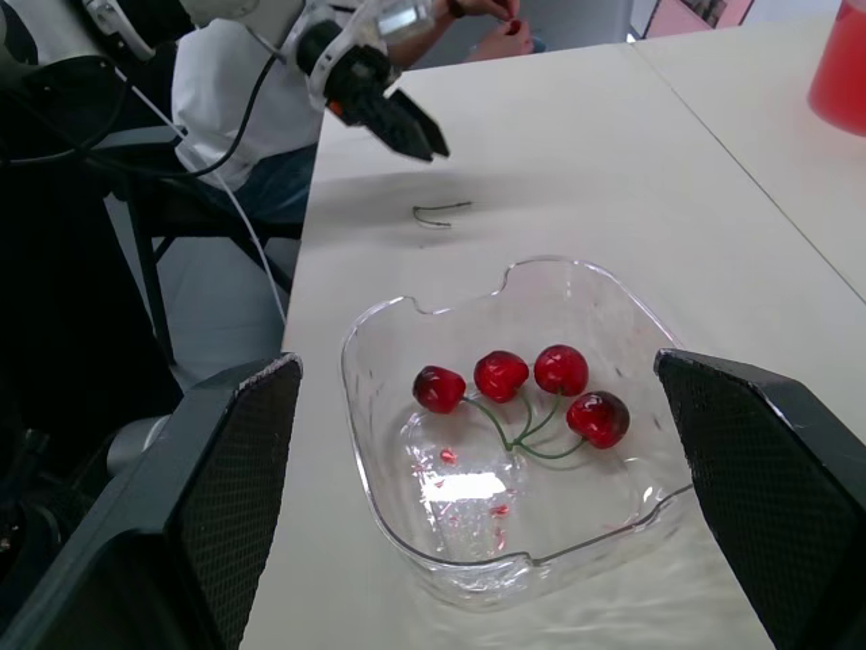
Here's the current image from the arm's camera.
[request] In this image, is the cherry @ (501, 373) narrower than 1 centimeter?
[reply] No
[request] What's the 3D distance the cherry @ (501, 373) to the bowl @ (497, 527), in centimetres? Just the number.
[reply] 8.6
